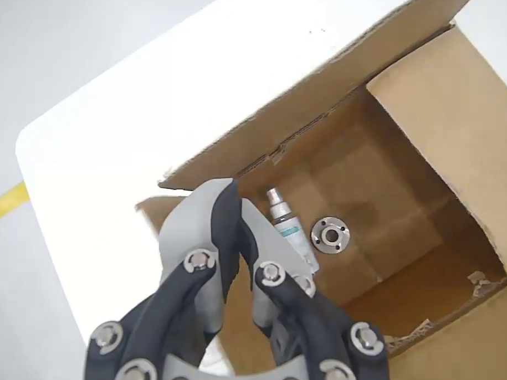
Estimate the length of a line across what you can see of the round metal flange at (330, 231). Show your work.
Real size ≈ 5.6 cm
Opposite edges: (330, 216), (330, 253)
Apparent size = 253 - 216 = 37 px
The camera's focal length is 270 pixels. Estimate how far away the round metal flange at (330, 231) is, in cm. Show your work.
Depth = focal length · real size / apparent size = 270 · 5.6 / 37 = 40.9 cm
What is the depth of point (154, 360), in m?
0.064
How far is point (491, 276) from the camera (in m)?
0.246
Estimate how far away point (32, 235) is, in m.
1.178
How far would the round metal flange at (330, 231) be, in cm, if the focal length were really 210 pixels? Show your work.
Depth = focal length · real size / apparent size = 210 · 5.6 / 37 = 31.8 cm
